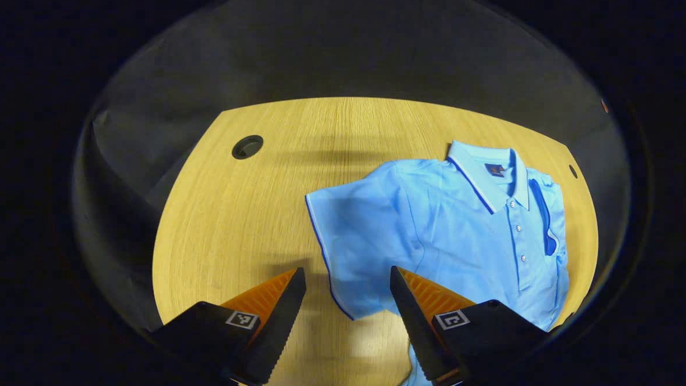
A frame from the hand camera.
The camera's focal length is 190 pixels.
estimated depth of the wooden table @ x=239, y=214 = 19.9 cm
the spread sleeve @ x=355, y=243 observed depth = 17.9 cm
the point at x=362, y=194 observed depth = 20.6 cm
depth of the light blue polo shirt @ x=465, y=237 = 16.5 cm
